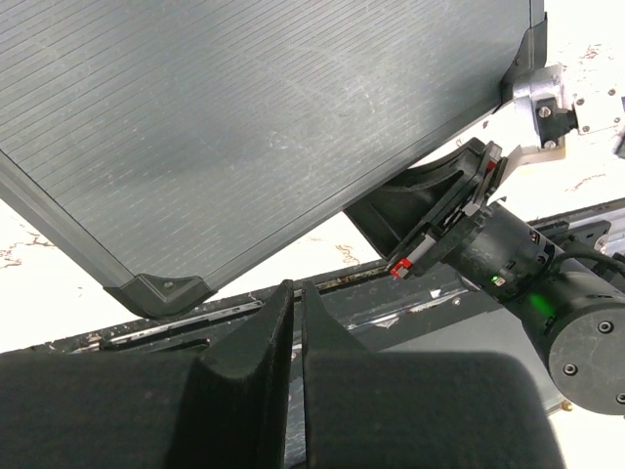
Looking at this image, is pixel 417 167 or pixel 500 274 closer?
pixel 500 274

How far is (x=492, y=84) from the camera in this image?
0.790ft

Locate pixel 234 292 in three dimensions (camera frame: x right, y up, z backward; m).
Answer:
(-0.079, -0.052, -0.375)

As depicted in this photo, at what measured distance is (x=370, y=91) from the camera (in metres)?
0.211

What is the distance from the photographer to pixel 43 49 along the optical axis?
0.148m

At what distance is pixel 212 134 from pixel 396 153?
0.113 metres

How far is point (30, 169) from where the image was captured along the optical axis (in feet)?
0.544

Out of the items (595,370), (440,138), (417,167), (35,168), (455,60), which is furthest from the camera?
(417,167)

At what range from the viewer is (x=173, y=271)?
216 millimetres

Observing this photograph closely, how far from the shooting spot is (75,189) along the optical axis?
17.7cm

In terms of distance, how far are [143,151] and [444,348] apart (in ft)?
1.721

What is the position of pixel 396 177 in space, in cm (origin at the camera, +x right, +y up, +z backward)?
(6.1, 4.6, -28.6)

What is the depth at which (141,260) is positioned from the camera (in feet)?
0.674

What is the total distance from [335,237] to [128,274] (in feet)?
0.724

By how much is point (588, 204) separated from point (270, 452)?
0.613 meters

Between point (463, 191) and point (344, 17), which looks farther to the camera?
point (463, 191)

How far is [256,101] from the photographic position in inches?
7.45
